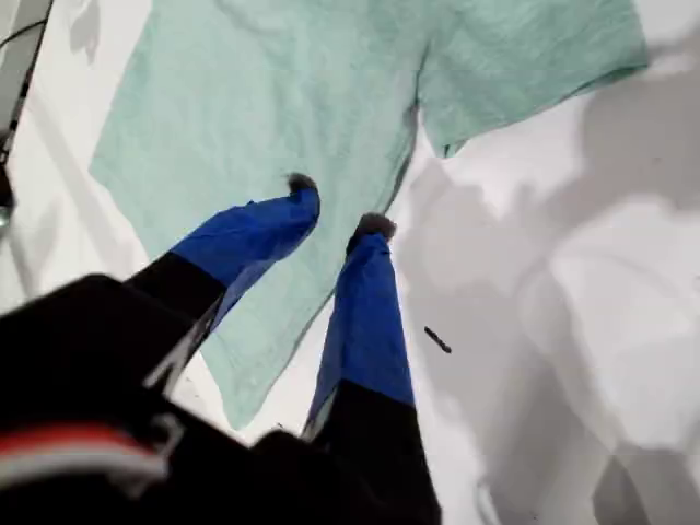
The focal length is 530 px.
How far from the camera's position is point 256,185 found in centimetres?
31.5

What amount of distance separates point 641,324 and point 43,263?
1.652 ft

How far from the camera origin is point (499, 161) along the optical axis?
0.23 m

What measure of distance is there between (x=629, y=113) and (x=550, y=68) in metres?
0.03

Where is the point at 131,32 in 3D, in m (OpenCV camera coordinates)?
(-0.157, -0.169, 0.397)

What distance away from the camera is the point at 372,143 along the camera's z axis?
0.26 metres

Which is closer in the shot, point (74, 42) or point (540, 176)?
point (540, 176)

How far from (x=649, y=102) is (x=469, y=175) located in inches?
2.86

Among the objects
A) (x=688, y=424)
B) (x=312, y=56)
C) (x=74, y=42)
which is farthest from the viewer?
(x=74, y=42)

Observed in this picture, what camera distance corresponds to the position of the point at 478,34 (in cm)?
22.5

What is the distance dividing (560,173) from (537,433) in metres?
0.11

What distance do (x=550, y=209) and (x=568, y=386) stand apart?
7.2cm

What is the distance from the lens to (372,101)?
0.26m

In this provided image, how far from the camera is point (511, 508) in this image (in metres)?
0.24

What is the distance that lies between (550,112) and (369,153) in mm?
86

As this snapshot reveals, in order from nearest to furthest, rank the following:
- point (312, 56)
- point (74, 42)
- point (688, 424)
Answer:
point (688, 424) < point (312, 56) < point (74, 42)

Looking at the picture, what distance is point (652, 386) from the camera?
0.659ft

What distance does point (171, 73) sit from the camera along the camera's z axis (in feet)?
1.16

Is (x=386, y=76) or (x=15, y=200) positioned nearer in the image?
(x=386, y=76)

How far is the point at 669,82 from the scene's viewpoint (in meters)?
0.19

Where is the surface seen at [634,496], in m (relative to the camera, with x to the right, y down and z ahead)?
(0.110, 0.089, 0.207)

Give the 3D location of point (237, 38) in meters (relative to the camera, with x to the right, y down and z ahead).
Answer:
(-0.062, -0.129, 0.310)

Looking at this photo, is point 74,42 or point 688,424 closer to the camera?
point 688,424
